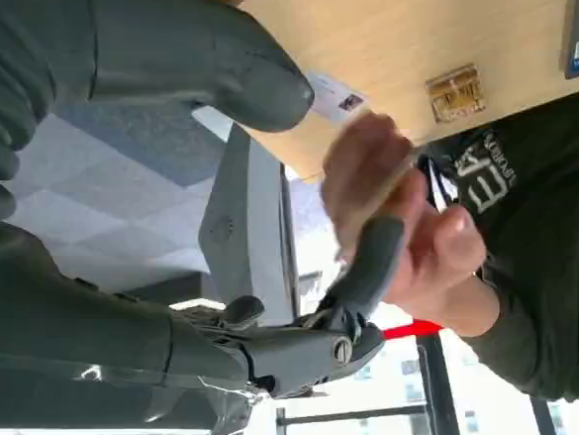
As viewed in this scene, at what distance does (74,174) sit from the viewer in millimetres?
2067

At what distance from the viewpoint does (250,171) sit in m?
1.488

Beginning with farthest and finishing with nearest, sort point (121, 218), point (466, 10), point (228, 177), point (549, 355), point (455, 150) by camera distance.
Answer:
1. point (121, 218)
2. point (228, 177)
3. point (455, 150)
4. point (549, 355)
5. point (466, 10)

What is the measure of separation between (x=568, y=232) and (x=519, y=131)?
0.680 ft

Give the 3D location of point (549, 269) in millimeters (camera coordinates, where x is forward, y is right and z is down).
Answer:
(642, 404, 80)

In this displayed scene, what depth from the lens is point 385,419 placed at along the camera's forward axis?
318.3 centimetres

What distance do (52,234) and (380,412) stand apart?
2609 millimetres

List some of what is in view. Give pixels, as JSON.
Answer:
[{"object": "card", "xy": [381, 193]}]

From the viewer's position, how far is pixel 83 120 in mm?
1715

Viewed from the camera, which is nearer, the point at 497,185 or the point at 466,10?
the point at 466,10

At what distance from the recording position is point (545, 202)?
2.267 ft

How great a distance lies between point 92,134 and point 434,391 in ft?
8.687

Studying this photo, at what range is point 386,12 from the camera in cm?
39.0

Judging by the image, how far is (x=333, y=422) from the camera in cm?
337.8

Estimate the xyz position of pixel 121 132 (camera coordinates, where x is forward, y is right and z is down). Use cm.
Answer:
(179.9, -69.1, -35.1)

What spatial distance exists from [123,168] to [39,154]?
13.49 inches

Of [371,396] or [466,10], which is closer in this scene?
[466,10]

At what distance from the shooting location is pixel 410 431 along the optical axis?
10.028ft
